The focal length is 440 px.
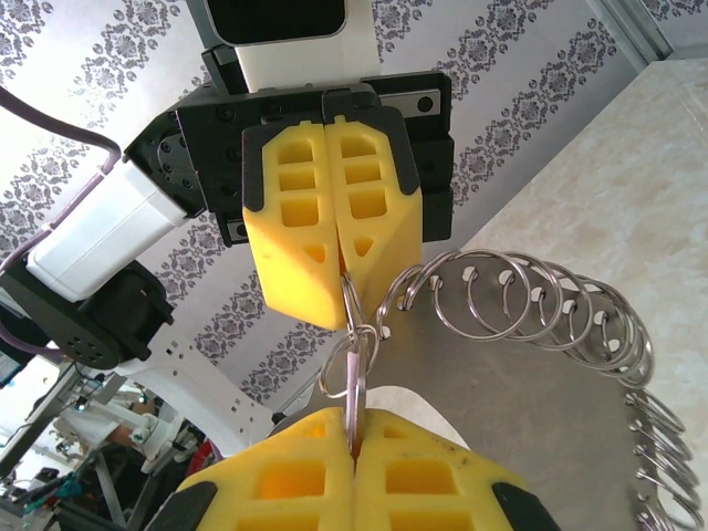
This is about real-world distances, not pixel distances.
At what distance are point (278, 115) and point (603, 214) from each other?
49.5 centimetres

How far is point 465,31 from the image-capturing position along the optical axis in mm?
670

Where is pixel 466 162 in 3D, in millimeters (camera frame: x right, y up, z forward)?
(193, 187, 750)

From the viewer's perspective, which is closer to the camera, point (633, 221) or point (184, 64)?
point (633, 221)

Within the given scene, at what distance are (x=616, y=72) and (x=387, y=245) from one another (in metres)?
0.789

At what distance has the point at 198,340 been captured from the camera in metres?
0.863

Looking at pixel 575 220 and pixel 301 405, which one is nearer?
pixel 575 220

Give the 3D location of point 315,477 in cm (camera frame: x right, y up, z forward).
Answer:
(-0.6, -3.4, 7.1)

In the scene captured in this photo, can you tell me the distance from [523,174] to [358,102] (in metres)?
0.688

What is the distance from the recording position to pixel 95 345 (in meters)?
0.397

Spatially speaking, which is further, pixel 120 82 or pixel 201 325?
pixel 201 325

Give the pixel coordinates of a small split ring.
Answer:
[345, 358]

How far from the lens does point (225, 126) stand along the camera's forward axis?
15.8 centimetres

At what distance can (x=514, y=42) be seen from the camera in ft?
2.230

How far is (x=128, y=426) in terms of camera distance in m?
1.400

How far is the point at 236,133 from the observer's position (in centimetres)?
16.0

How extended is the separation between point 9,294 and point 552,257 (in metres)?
0.580

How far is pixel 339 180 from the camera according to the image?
0.126 meters
